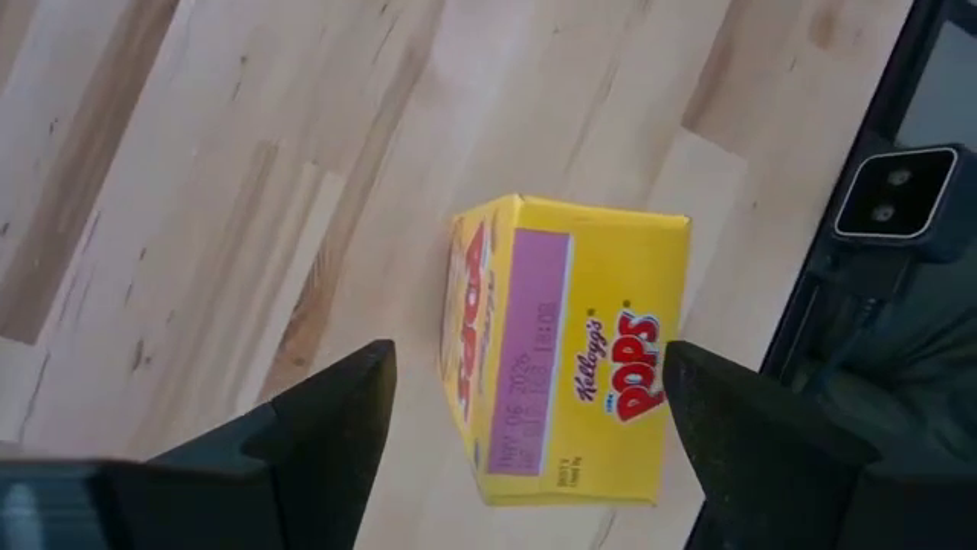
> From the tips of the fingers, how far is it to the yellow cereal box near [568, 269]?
approx. 23 millimetres
